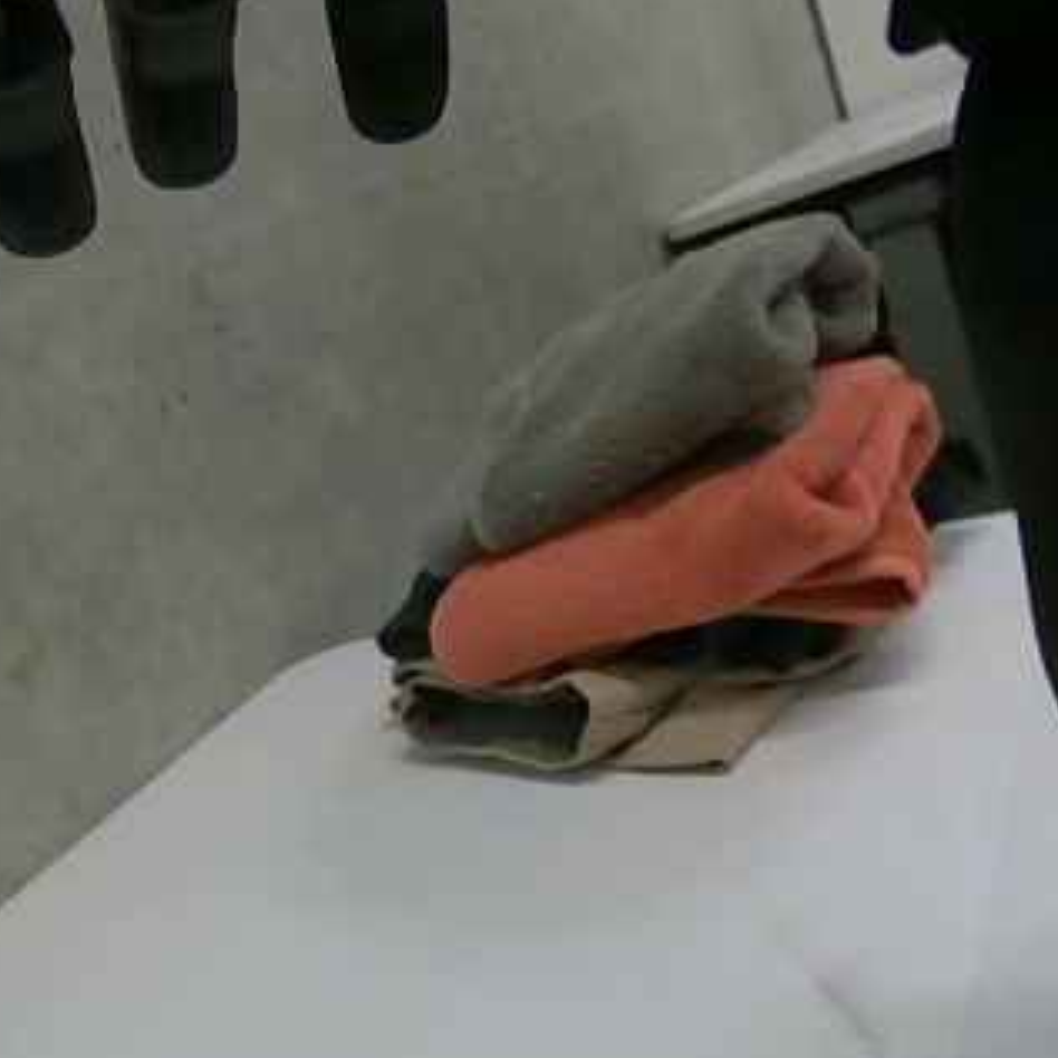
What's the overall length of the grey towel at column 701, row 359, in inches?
approximately 8.2in
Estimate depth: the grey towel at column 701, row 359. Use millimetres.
approximately 545mm
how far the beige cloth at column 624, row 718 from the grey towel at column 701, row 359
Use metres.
approximately 0.158m
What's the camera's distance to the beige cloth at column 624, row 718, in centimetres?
approximately 58.5cm
